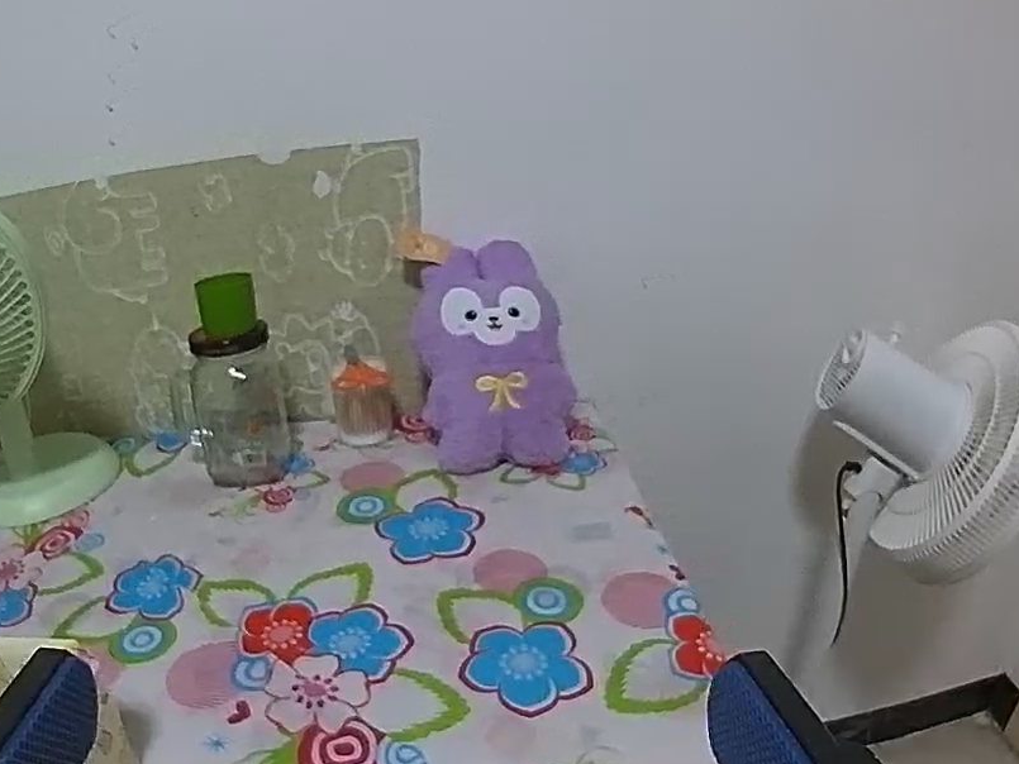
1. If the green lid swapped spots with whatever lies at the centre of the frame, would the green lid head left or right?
right
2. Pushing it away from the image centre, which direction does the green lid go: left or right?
left
